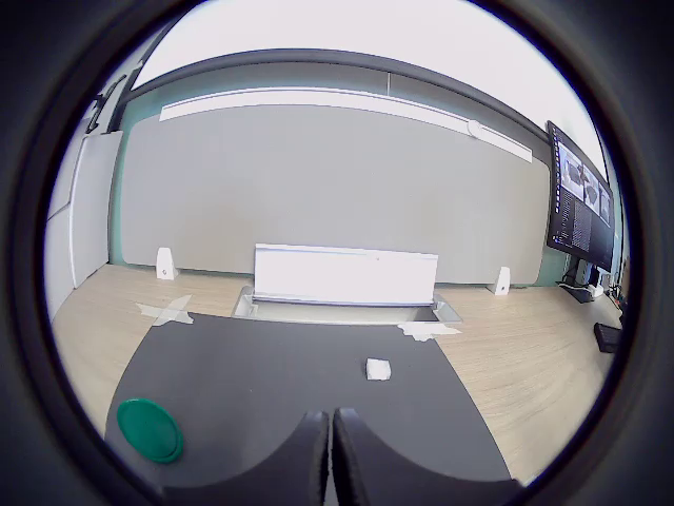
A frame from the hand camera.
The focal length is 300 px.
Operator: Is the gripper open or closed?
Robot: Nearly closed
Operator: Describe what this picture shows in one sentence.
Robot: A wide-angle view from a gripper shows a wooden desk with a dark mat holding a round green object and a small white block, with a grey partition behind and a monitor on the right.
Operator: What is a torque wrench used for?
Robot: It is used to tighten a bolt or nut to a specific torque.
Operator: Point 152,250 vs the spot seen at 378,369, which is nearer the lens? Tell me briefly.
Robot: Should be the spot seen at 378,369.
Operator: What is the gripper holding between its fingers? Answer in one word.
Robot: Nothing
